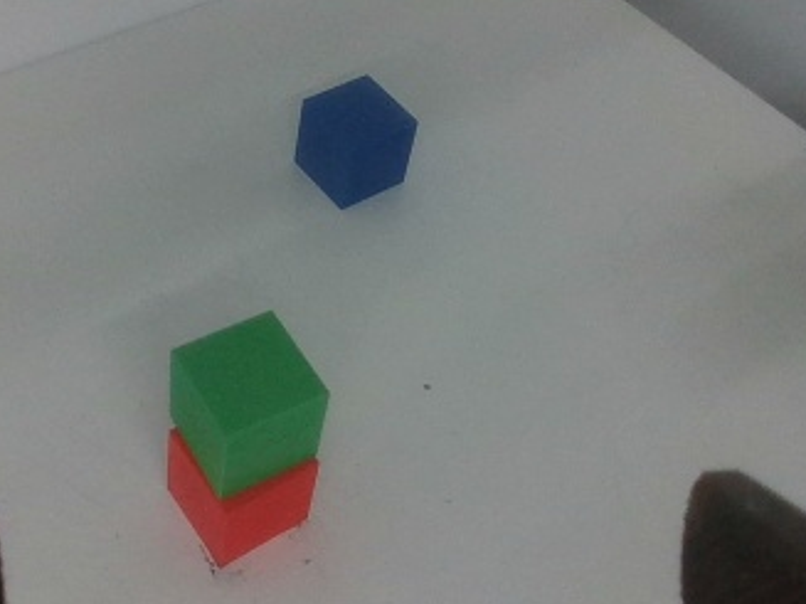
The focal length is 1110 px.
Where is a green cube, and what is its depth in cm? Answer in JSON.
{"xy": [247, 393], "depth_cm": 45.1}
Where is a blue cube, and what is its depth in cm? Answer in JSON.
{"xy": [358, 126], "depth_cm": 63.8}
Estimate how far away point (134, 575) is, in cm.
50.8
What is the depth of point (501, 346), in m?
0.605
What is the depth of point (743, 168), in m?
0.705
